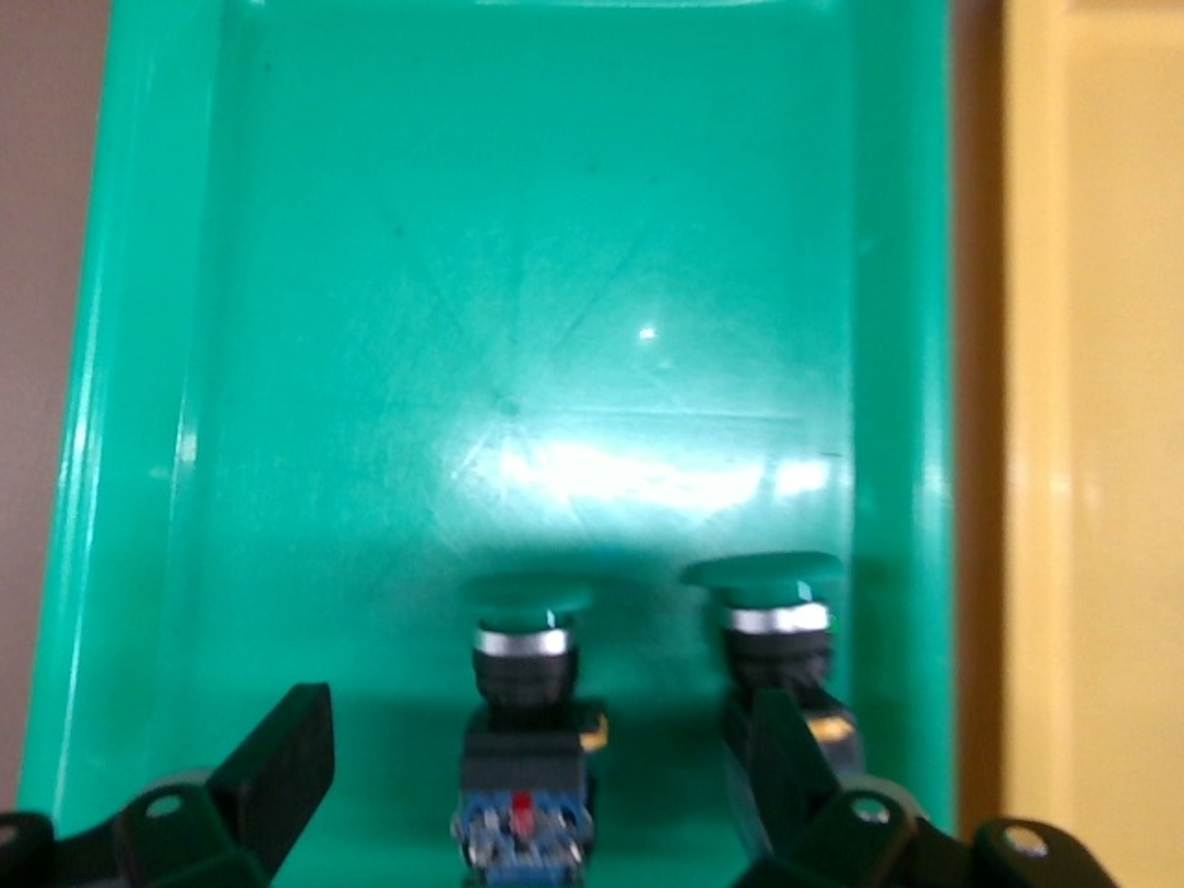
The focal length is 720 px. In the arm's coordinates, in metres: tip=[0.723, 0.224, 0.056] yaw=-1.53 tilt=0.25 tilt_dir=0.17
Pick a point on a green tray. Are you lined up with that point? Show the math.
Green tray: at (467, 291)
Where the gripper would land: (559, 684)
Offset right in the picture: about -0.030 m
Offset up in the picture: about 0.118 m
Picture right, in the arm's axes = (cos(yaw), sin(yaw)) = (cos(-1.53), sin(-1.53)) = (0.041, -0.999)
Picture up, in the arm's axes = (-sin(yaw), cos(yaw)) = (0.999, 0.041)
Move = offset right * picture right + offset up * picture up = -0.030 * (0.041, -0.999) + 0.118 * (0.999, 0.041) = (0.117, 0.035) m
Goal = tip + move = (0.723, 0.224) + (0.117, 0.035) = (0.840, 0.259) m
Distance to move = sqrt(0.117^2 + 0.035^2) = 0.122 m
Lined up (within 0.02 m)? 0.122 >= 0.02, so no
